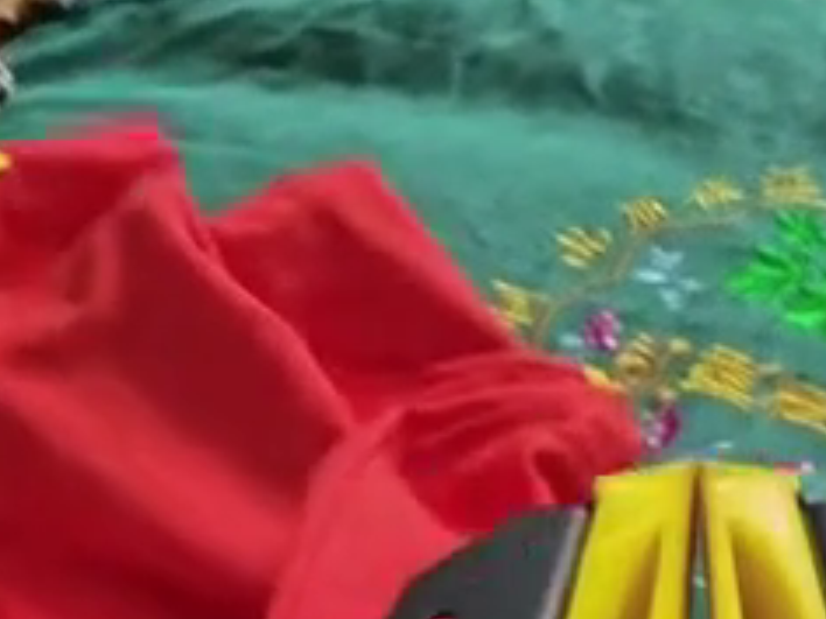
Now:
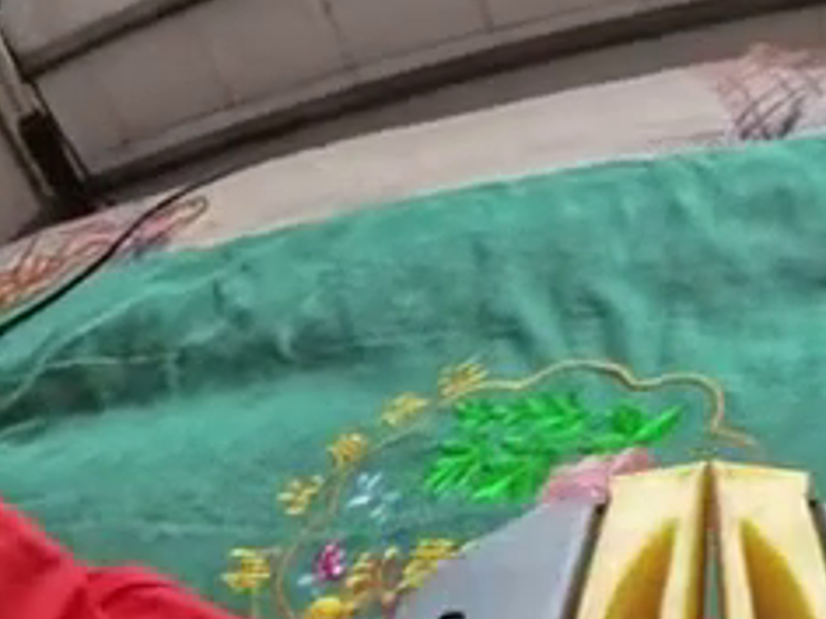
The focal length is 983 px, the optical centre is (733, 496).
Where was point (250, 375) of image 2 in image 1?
[543, 102]
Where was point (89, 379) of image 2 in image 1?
[359, 50]
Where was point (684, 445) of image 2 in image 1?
out of view
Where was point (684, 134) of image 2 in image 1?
out of view
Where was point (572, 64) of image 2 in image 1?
out of view
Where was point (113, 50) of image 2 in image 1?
out of view
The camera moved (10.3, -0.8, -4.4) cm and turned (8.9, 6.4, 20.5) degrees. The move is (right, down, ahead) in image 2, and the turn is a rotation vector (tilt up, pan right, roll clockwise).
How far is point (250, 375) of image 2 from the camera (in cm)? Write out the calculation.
In image 1: (543, 102)
Lens distortion: too large to triangulate
Estimated depth ≈ 75.2 cm
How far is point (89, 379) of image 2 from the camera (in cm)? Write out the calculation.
In image 1: (359, 50)
Lens distortion: too large to triangulate
Estimated depth ≈ 81.7 cm
